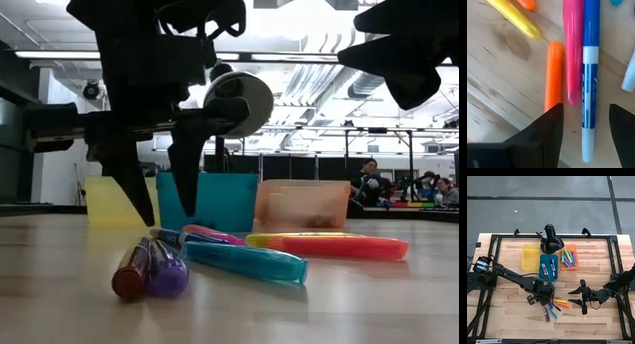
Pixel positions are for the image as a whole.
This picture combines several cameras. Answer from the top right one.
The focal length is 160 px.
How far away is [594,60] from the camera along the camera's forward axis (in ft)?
0.36

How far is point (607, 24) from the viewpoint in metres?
0.11

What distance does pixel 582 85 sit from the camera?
118 mm

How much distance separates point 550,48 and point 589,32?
0.111 feet

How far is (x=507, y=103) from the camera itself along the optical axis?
0.502 ft

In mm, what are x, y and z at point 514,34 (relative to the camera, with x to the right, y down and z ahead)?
(-30, -41, 140)

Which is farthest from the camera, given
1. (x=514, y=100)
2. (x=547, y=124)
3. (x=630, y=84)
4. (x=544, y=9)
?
(x=514, y=100)

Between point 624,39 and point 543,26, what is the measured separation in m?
0.06

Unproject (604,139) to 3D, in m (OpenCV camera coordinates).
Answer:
(0.044, 0.045, 0.124)

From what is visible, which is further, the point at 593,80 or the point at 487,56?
the point at 487,56

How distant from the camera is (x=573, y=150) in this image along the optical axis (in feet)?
0.45

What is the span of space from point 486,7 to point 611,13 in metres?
0.10

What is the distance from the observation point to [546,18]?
0.13 metres

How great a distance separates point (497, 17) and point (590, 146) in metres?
0.13

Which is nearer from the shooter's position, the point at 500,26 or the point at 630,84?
the point at 630,84

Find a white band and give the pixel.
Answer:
(590,55)

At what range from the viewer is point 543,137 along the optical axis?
0.205 feet

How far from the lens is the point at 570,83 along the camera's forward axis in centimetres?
11.9
